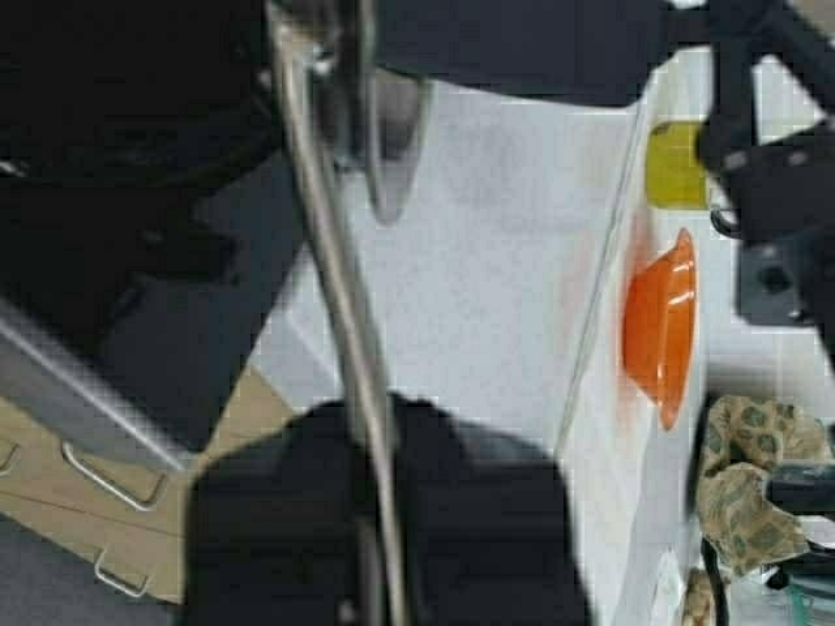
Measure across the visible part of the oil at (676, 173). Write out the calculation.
Physical size: about 8.8 cm
Edges: (676, 120), (676, 209)
Apparent size = 209 - 120 = 89 px
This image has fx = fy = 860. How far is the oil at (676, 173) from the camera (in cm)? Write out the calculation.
Distance = focal length * physical size / apparent size = 860 * 8.8 / 89 = 85.0 cm
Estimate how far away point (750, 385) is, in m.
1.44
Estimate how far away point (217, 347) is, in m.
0.28
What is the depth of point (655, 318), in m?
0.76
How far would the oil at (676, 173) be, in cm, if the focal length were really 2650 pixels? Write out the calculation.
Distance = focal length * physical size / apparent size = 2650 * 8.8 / 89 = 262.0 cm
